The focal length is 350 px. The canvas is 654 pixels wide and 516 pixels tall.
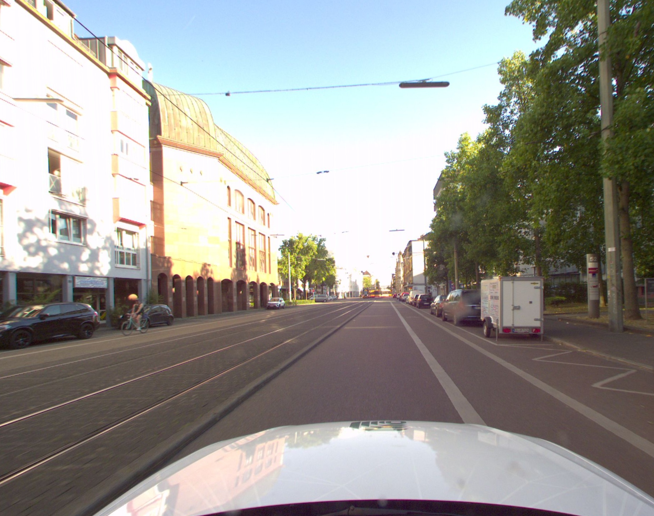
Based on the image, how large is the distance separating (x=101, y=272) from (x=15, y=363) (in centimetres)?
1319

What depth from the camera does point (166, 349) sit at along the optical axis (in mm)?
10712

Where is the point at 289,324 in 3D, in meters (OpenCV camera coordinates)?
(-1.86, 3.51, 18.46)

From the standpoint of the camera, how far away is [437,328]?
14.4 metres

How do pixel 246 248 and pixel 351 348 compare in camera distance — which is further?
pixel 246 248

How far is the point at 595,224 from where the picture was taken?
571 inches

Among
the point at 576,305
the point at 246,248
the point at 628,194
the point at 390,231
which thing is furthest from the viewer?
the point at 246,248

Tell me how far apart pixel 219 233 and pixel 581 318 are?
109 feet

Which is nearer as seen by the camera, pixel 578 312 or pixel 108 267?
pixel 578 312

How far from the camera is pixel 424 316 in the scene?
881 inches

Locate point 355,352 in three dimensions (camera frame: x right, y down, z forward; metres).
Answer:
(0.80, 2.46, 8.90)

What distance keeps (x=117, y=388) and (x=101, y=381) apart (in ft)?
2.68

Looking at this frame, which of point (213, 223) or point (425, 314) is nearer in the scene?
point (425, 314)

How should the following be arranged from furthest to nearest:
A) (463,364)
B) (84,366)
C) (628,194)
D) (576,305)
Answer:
(576,305) → (628,194) → (84,366) → (463,364)

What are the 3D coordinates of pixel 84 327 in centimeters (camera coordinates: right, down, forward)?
(-1130, 338, 1794)

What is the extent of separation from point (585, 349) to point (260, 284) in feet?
162

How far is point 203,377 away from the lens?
6.67 m

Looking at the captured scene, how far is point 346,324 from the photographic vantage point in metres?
17.1

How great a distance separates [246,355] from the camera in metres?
8.90

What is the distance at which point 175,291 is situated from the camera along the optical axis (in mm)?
34205

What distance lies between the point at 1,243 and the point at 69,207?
4011mm

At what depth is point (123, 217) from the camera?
954 inches

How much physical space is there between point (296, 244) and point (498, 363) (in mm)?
71429
